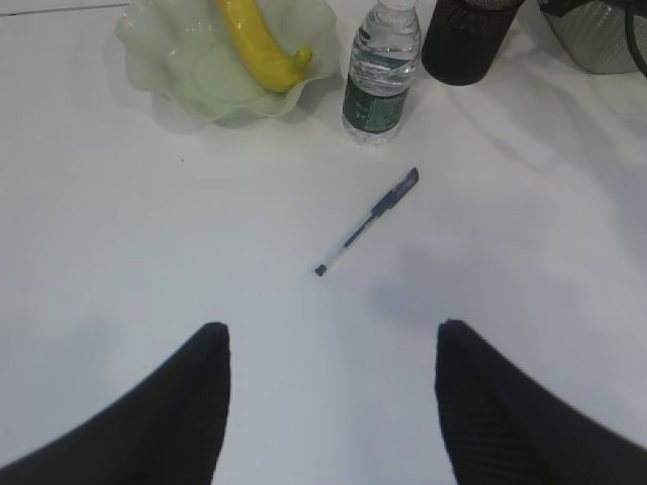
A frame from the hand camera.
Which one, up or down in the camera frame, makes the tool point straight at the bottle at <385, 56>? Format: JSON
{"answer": "up"}
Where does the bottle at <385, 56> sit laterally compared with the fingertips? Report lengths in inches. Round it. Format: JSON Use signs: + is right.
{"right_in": 2}
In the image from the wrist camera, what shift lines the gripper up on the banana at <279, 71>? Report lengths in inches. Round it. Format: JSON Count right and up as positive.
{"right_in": -2, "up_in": 2}
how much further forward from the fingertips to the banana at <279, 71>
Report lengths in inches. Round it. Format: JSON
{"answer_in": 16}
